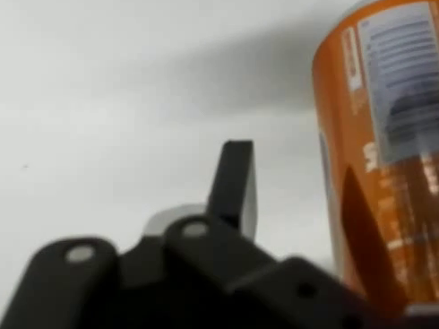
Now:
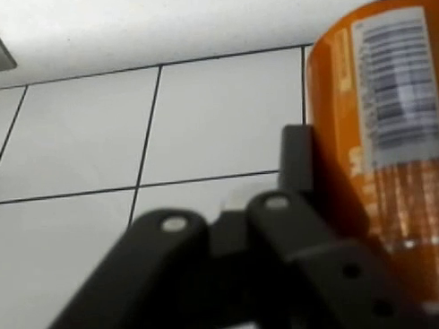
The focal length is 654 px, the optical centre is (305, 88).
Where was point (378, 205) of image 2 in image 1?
moved
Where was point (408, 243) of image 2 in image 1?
moved
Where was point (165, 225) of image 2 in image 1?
on the gripper
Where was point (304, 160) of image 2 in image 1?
on the gripper
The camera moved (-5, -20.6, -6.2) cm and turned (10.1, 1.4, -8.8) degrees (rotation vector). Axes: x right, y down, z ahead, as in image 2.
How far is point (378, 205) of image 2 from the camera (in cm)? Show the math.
In image 1: it moved, so can't triangulate
Depth ≈ 13.3 cm
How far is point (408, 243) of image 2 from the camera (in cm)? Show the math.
In image 1: it moved, so can't triangulate
Depth ≈ 12.6 cm
